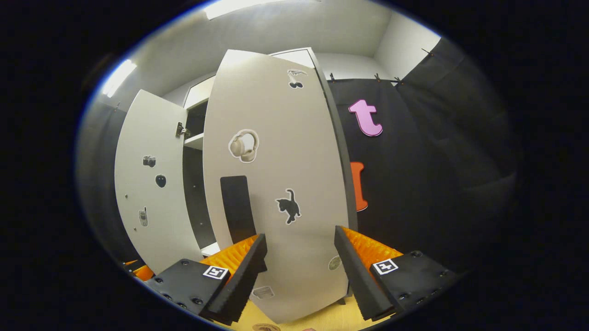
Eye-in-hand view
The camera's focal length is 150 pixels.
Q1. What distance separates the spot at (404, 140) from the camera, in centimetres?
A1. Its depth is about 74.7 cm.

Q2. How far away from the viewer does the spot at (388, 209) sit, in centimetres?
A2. The camera is 73.7 cm from the spot at (388, 209).

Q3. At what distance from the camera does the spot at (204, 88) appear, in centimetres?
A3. It's 41.3 cm away.

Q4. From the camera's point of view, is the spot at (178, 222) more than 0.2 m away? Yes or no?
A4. yes

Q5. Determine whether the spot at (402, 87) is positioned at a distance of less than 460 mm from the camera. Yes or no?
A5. no

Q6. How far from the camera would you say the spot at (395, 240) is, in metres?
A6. Estimated at 0.710 m.

